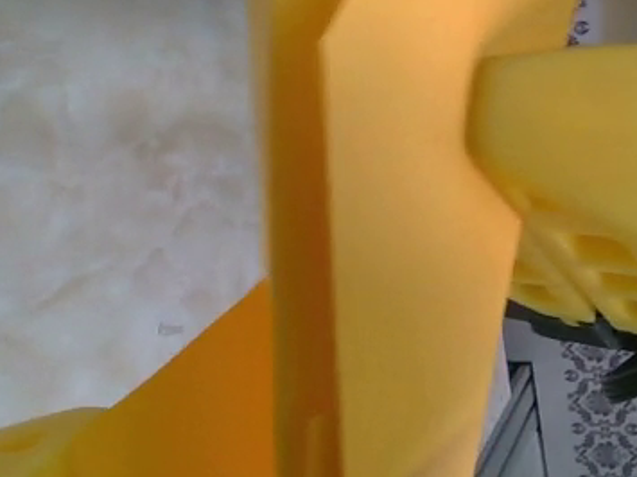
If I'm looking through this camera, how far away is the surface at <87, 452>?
around 9.0 centimeters
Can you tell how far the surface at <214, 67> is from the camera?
around 31.0 centimeters
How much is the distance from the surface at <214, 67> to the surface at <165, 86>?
around 3.4 centimeters
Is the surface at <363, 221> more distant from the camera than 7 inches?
no
